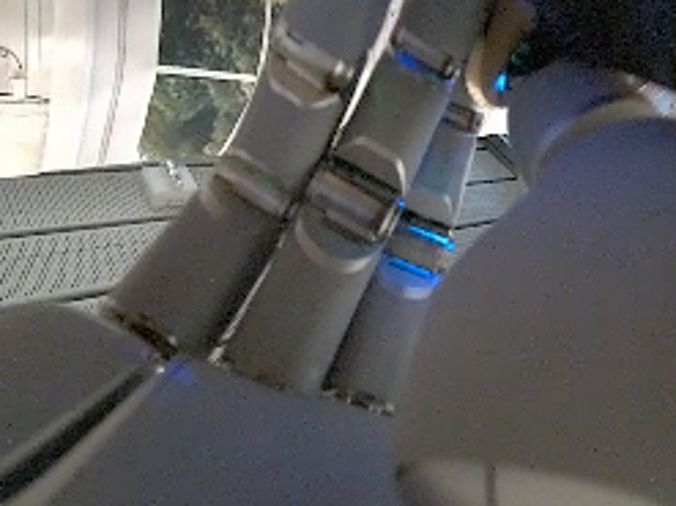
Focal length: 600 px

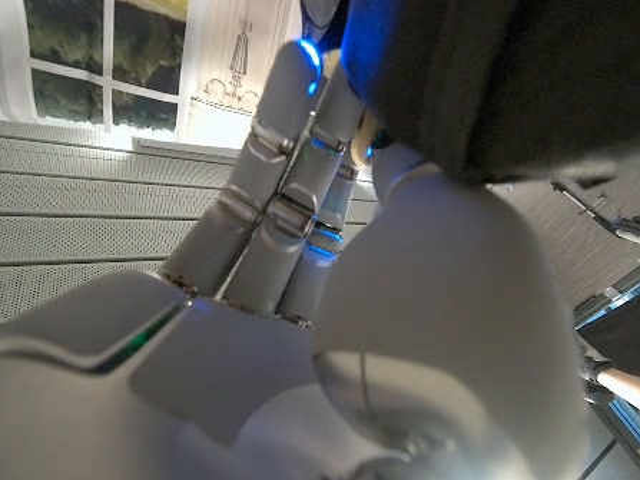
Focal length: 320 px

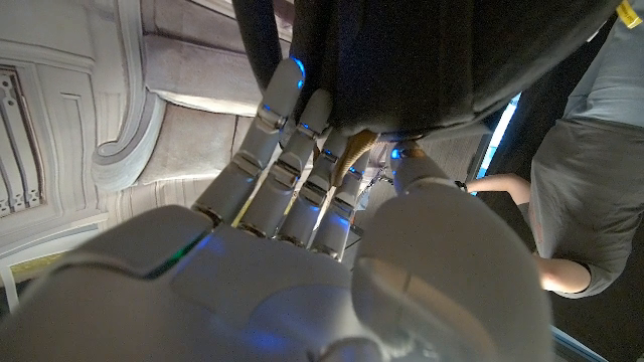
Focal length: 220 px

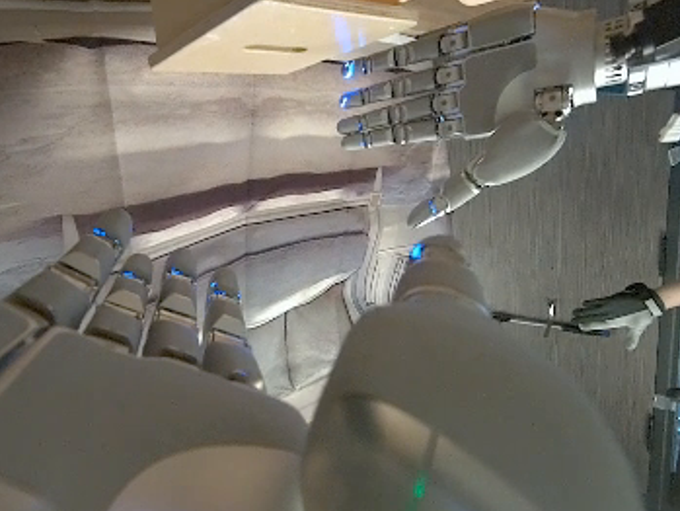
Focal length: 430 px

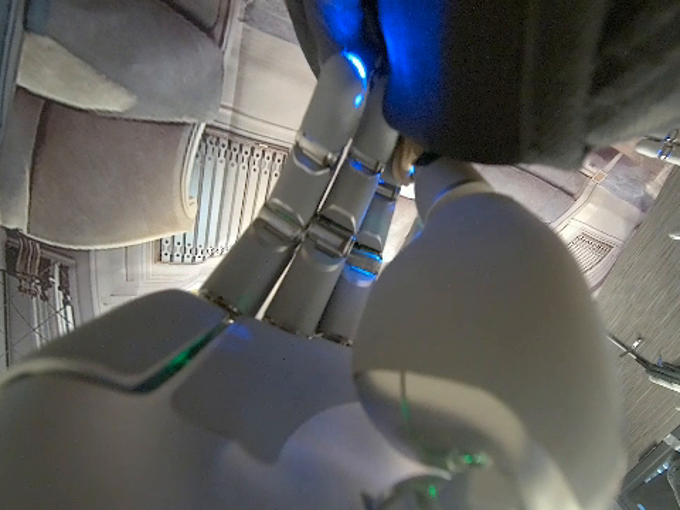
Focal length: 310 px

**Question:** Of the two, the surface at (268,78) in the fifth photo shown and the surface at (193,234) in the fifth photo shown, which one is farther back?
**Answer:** The surface at (193,234) in the fifth photo shown.

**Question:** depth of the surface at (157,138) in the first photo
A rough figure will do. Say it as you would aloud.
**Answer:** Fifty-two centimetres.

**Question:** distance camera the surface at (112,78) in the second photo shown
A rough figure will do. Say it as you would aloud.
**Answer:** Forty-four centimetres.

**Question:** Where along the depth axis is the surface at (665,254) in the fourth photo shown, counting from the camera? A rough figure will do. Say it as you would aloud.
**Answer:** One hundred eighty-four centimetres.

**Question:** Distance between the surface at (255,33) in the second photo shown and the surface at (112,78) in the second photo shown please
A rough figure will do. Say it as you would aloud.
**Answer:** Twenty centimetres.

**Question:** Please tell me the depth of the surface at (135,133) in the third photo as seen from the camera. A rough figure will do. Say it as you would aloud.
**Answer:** Thirty-seven centimetres.

